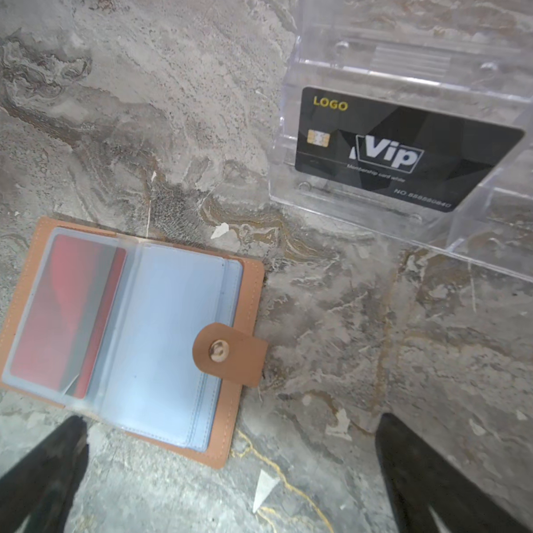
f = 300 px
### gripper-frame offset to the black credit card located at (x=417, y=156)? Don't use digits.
Right three inches; up three inches; forward three inches.

